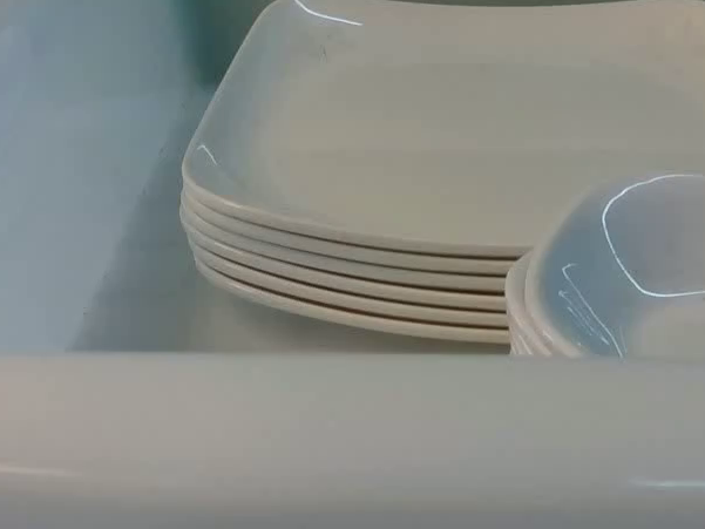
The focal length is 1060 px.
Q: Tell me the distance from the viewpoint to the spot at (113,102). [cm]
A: The spot at (113,102) sits about 46.9 cm away.
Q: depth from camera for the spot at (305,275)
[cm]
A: It's roughly 37.1 cm from the lens.
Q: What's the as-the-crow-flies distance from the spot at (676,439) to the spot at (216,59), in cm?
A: It comes to 49.6 cm.
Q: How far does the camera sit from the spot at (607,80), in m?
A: The camera is 0.495 m from the spot at (607,80).
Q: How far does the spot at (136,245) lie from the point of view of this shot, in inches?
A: 18.3 in or so.
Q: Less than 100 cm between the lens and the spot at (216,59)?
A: yes
